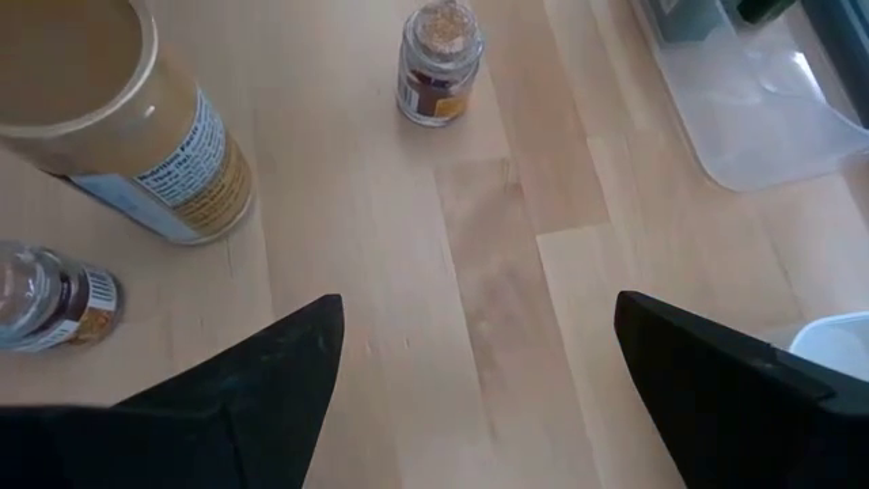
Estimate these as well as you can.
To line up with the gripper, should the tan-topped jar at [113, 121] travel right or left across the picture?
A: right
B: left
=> A
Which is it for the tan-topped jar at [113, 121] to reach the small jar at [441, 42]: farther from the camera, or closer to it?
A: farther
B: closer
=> A
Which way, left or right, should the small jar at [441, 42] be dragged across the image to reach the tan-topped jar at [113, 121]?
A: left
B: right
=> A
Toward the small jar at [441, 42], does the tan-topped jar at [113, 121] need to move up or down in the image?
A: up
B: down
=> A
